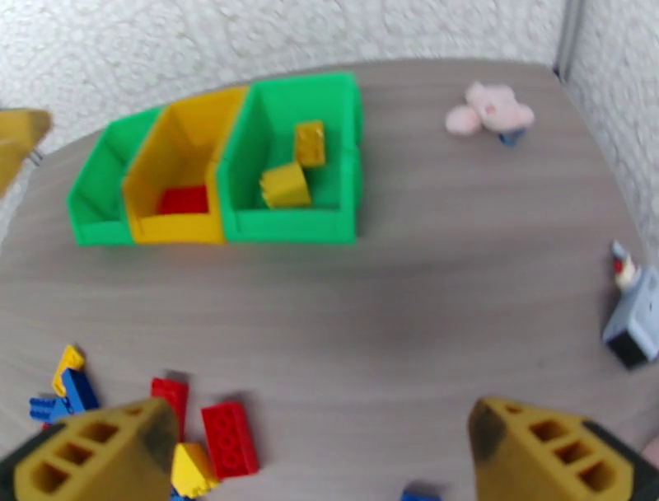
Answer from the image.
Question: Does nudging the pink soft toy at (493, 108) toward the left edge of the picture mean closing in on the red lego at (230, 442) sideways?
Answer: yes

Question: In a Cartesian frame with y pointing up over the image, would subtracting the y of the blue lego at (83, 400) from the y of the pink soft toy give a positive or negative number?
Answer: positive

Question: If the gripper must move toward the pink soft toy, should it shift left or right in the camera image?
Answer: right

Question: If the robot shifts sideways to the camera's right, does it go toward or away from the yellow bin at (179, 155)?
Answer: away from

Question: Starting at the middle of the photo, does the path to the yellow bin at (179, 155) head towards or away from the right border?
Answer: away from

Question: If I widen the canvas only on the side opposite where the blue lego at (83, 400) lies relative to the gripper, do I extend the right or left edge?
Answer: right

